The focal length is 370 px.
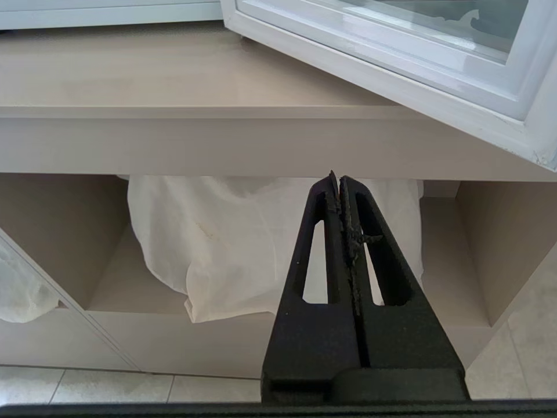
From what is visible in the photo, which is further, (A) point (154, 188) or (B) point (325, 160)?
(A) point (154, 188)

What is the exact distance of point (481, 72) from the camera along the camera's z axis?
0.236m

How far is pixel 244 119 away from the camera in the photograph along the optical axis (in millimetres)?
380

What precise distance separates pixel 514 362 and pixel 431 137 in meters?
0.950

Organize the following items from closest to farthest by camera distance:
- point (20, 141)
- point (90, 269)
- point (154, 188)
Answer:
point (20, 141), point (154, 188), point (90, 269)

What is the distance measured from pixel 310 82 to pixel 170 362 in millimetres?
852

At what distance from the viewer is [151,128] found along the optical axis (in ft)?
1.319

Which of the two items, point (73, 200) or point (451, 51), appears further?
point (73, 200)

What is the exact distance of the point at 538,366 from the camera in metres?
0.989

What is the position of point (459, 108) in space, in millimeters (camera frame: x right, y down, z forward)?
(126, -70, 253)

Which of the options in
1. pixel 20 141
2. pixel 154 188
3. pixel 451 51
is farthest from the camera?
pixel 154 188

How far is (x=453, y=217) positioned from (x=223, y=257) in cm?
52.8

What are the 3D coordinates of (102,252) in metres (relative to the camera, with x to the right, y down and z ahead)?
(-0.377, 0.093, 0.850)

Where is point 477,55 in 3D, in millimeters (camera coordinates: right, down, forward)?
(129, -100, 236)

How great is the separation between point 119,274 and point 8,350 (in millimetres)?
462

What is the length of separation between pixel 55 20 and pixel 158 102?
22.2 centimetres

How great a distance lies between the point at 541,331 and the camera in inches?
40.94

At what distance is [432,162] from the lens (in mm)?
395

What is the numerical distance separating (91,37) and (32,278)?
0.539 meters

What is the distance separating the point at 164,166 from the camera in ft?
1.461

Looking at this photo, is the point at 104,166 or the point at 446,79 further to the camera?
the point at 104,166

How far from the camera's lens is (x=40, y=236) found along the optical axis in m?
0.678

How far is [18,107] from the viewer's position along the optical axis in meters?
0.402
